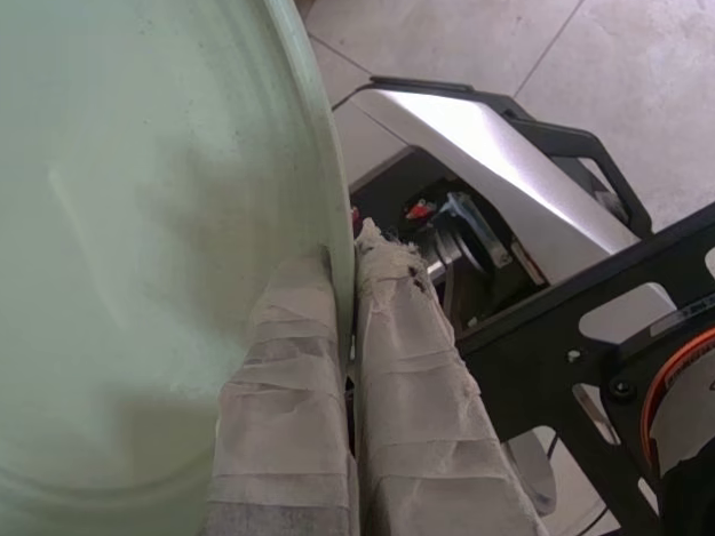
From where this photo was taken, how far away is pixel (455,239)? 101.4 centimetres.
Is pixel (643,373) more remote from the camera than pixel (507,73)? Nope.
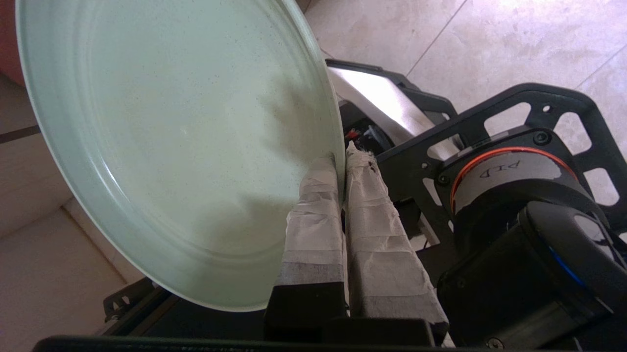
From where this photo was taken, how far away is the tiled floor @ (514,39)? 73.9 centimetres.
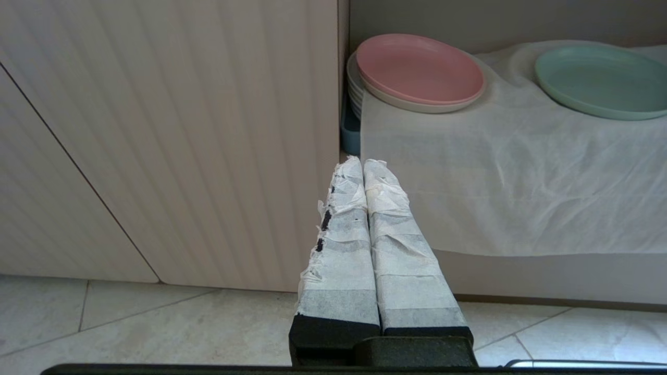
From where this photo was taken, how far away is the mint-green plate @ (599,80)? 52.0 centimetres.
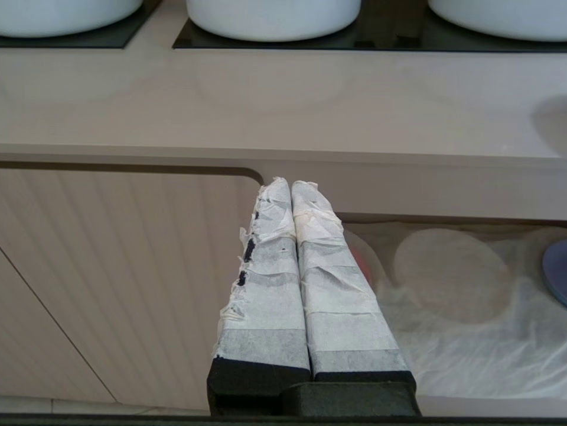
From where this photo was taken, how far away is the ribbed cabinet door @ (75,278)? 57.6 centimetres.
